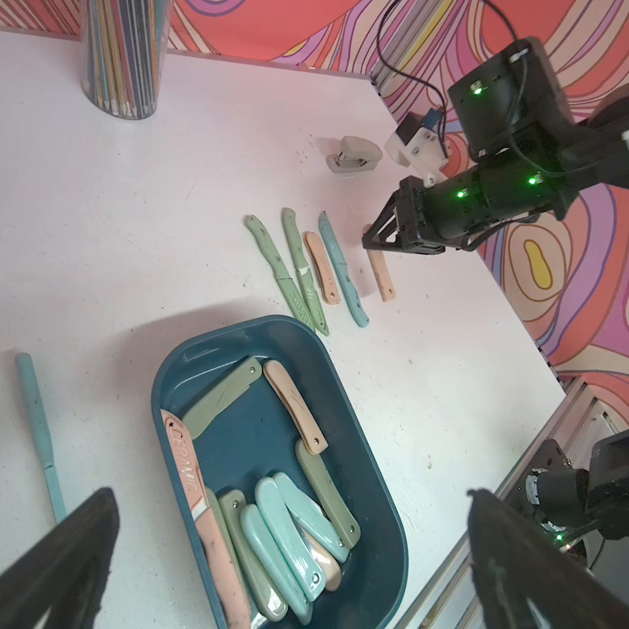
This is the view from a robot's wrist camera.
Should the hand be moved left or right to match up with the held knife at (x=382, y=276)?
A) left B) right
B) right
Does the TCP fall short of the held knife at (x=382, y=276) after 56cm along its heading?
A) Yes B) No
B) No
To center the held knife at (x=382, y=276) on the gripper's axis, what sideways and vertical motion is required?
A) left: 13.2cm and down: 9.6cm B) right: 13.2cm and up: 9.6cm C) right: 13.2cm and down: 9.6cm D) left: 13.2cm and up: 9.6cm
C) right: 13.2cm and down: 9.6cm
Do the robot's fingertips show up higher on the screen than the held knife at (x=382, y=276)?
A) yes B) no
B) no
